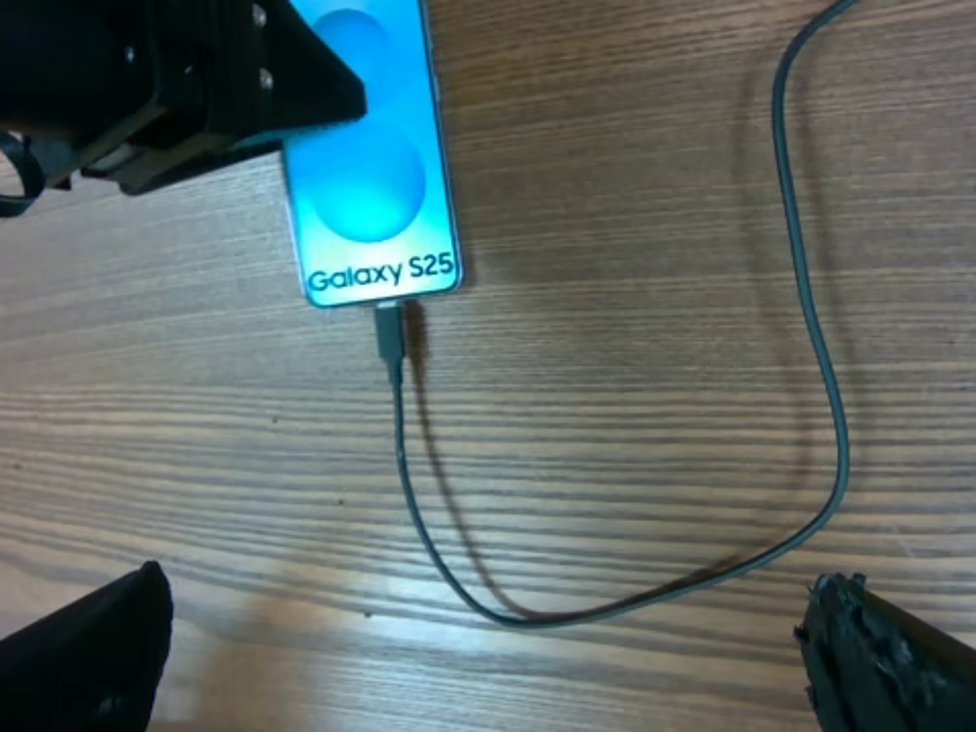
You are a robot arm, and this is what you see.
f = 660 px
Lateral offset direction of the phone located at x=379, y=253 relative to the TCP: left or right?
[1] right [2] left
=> [2] left
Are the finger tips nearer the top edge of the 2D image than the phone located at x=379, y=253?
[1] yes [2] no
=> [2] no
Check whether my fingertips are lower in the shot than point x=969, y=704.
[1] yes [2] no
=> [2] no
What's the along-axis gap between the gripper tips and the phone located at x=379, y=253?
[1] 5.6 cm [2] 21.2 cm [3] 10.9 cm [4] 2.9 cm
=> [2] 21.2 cm
